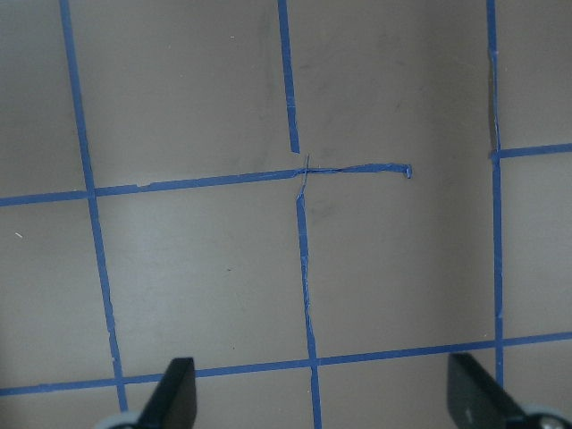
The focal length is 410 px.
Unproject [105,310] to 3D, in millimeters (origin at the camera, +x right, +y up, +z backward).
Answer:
(-231, -123, -512)

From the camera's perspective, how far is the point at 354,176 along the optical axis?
495mm

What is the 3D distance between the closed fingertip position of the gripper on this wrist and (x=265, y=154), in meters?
0.355

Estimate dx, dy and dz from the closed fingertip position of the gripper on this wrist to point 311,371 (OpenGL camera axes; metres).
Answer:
(0.015, -0.145, -0.371)

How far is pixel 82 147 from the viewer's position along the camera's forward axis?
482 mm

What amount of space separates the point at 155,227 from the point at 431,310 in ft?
1.174

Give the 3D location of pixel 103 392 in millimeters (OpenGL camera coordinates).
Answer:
(-241, -232, -528)

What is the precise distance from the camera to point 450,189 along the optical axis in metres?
0.500

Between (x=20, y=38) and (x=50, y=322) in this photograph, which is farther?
(x=50, y=322)

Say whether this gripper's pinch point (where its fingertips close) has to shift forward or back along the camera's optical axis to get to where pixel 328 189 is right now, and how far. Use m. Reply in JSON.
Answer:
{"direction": "forward", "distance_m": 0.337}

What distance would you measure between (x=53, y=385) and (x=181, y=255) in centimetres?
24.1

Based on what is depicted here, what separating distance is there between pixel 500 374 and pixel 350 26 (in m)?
0.477

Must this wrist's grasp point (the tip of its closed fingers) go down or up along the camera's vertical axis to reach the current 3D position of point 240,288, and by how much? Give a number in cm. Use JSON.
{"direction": "down", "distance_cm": 3.5}

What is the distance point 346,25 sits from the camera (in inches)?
18.49

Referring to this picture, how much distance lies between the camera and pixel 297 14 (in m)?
0.467

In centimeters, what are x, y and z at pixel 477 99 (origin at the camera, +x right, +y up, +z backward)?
(21.9, 13.2, -48.6)

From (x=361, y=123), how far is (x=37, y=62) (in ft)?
1.239

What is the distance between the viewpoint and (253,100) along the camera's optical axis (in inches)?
18.87

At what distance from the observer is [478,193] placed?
0.502 m

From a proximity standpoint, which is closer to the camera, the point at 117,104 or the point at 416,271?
the point at 117,104

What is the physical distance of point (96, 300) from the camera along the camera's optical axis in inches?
20.06

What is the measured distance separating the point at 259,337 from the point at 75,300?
23.2 cm

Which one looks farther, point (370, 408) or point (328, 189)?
point (370, 408)

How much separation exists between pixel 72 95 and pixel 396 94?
37.3 cm

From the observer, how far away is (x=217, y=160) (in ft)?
1.601
